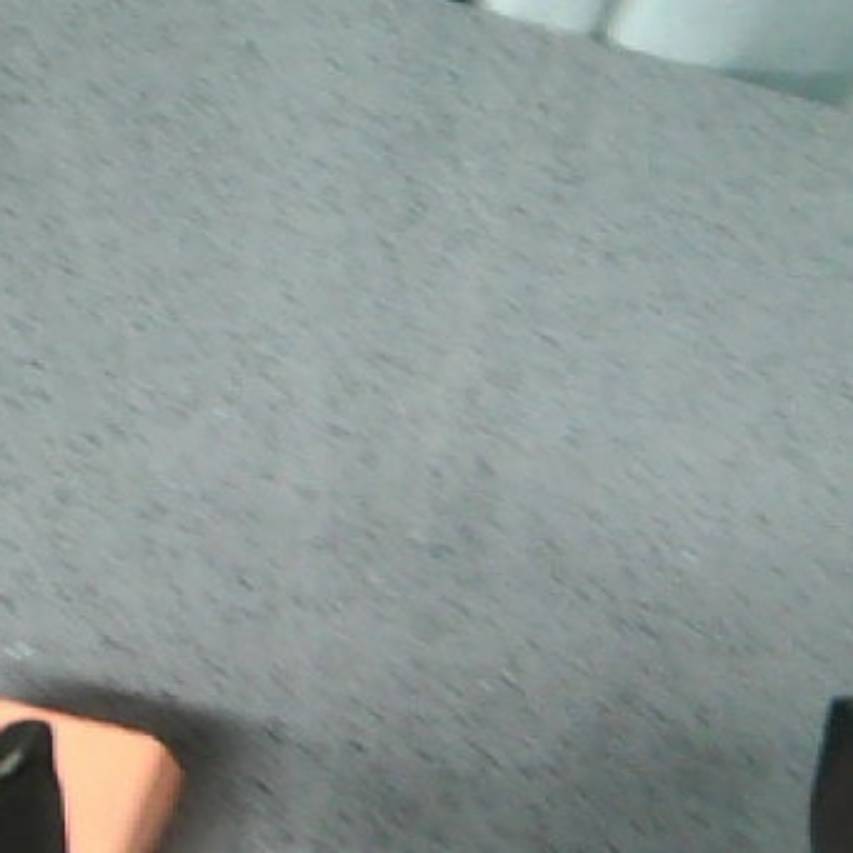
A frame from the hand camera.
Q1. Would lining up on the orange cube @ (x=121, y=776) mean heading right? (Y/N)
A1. N

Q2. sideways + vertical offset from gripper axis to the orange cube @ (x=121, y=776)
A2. left 0.076 meters, down 0.095 meters

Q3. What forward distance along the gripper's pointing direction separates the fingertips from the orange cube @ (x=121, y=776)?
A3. 0.142 meters

